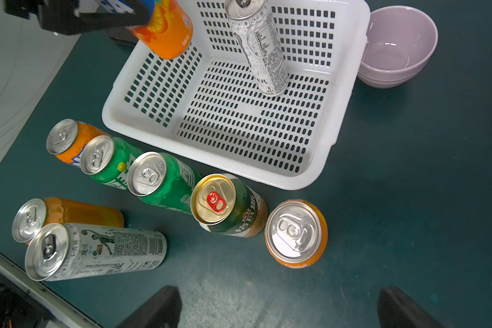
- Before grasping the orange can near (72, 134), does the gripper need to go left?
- Yes.
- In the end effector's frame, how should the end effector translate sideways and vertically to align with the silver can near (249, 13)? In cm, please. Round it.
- 3 cm left, then 15 cm up.
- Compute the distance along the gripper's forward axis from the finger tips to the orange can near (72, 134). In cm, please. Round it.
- ~24 cm.
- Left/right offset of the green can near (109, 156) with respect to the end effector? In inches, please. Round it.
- 9 in left.
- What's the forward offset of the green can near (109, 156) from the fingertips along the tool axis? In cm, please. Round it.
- ~20 cm.
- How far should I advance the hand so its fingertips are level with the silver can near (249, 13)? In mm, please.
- ~248 mm.
